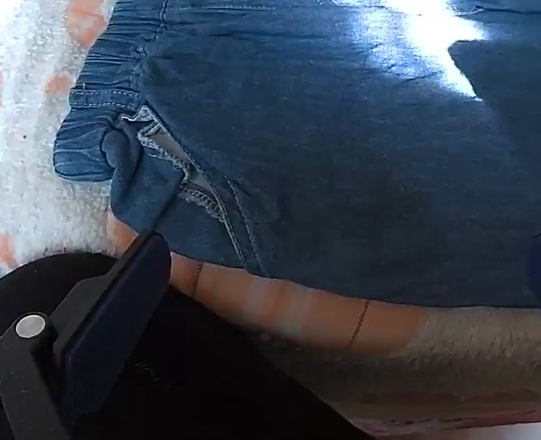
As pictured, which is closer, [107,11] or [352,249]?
[352,249]

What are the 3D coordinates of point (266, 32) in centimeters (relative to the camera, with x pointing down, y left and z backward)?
(-9.9, 0.4, -21.9)

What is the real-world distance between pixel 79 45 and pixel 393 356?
245 millimetres

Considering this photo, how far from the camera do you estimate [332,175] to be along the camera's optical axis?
7.23 inches

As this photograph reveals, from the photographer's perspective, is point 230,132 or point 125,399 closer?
point 125,399

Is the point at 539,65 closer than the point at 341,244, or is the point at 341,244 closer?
the point at 341,244

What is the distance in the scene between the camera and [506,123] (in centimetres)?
19.5

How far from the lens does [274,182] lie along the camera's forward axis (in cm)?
18.0

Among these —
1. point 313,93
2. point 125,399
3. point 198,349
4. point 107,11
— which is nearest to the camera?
point 125,399

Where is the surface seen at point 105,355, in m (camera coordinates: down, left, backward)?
(0.030, 0.035, -0.085)

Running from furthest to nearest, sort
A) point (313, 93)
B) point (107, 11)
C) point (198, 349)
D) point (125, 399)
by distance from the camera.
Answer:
point (107, 11) > point (313, 93) > point (198, 349) > point (125, 399)

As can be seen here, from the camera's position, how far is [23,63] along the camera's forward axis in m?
0.235

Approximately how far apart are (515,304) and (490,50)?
0.480ft

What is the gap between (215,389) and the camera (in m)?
0.166

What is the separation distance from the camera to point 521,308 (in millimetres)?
177

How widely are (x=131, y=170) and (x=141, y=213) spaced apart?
0.019m

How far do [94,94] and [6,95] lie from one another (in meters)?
0.083

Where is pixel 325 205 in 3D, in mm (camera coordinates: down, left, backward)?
(-6, -22, -179)

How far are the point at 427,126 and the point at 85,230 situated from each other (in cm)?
17.1

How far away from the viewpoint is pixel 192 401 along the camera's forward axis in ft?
0.527

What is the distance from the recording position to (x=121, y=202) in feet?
0.598

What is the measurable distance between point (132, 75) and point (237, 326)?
12.7 cm

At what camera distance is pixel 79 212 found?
201 millimetres
